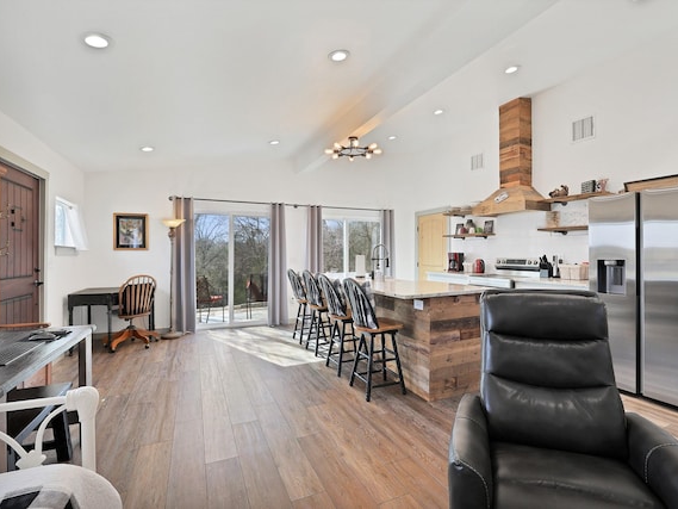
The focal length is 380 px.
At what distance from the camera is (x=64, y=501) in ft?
3.68

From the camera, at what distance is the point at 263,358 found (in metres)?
4.62

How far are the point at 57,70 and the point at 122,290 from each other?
318 centimetres

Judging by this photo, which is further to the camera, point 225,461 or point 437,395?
point 437,395

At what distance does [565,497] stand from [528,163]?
4.83m

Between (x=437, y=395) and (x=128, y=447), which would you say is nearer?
(x=128, y=447)

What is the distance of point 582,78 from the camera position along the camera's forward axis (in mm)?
4540

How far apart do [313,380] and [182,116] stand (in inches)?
116

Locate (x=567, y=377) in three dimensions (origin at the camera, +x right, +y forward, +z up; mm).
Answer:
(1072, 1724, -574)

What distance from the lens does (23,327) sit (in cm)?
283

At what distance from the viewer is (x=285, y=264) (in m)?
6.75

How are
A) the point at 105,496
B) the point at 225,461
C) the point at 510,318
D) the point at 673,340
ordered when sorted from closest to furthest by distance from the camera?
1. the point at 105,496
2. the point at 510,318
3. the point at 225,461
4. the point at 673,340

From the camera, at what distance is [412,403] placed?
3.14 metres

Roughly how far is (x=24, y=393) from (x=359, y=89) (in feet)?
11.7

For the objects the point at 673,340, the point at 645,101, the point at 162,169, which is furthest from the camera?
the point at 162,169

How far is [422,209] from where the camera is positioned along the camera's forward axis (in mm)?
7392

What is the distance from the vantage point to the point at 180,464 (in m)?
2.33

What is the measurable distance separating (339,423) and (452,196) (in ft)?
16.2

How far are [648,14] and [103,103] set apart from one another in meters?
4.86

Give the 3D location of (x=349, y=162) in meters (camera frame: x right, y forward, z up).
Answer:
(0.22, 7.28, 1.77)

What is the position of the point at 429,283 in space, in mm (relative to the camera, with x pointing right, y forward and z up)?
(1005, 4141, -315)

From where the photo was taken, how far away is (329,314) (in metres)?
4.43
